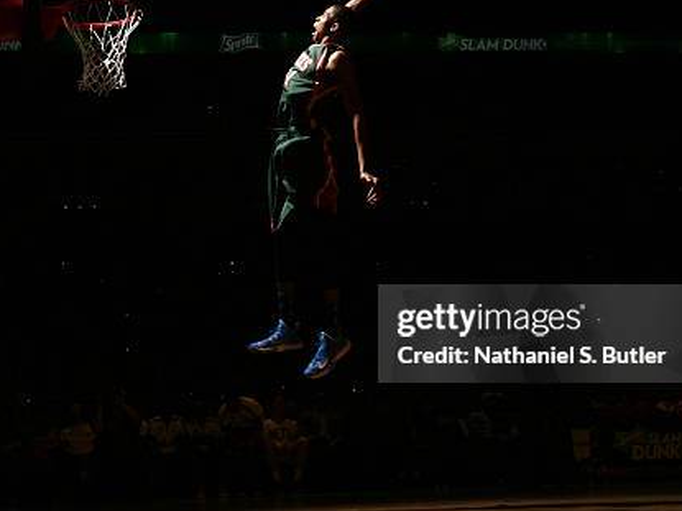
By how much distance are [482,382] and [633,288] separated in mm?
2386

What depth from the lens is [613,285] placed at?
20.4 metres

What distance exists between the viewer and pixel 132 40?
2460cm

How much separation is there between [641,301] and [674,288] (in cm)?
49

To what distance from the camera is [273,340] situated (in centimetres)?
841

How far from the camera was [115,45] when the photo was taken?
49.5 ft

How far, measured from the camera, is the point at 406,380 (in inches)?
787

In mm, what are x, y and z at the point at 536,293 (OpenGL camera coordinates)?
(2505, -483, -20242)

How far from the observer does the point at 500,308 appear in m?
20.1

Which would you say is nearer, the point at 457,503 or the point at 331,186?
the point at 331,186

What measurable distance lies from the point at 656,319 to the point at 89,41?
9.00 metres

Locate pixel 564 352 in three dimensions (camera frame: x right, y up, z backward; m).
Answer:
(2.85, -1.24, -20.18)

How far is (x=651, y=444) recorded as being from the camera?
2028 cm

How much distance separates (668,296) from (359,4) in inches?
514

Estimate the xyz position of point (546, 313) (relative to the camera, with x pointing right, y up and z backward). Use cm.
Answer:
(263, -74, -2027)

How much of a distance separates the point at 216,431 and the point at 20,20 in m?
5.18

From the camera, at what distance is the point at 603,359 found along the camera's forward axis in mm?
20310

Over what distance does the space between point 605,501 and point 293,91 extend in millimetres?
7978

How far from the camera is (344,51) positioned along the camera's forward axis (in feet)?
26.8
